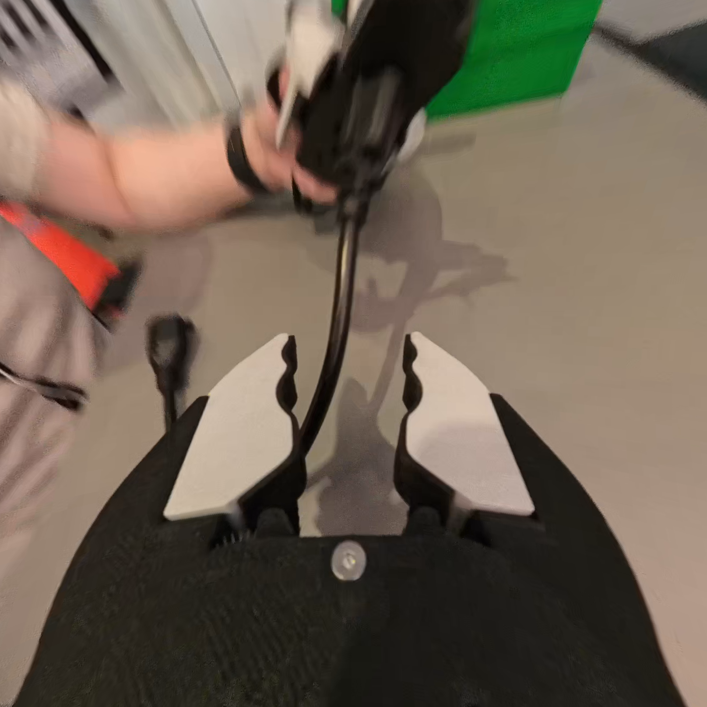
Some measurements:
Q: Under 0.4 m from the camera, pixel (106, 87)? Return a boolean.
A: false
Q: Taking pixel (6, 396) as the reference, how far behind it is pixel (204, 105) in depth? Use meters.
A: 1.980
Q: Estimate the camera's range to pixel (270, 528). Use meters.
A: 0.058
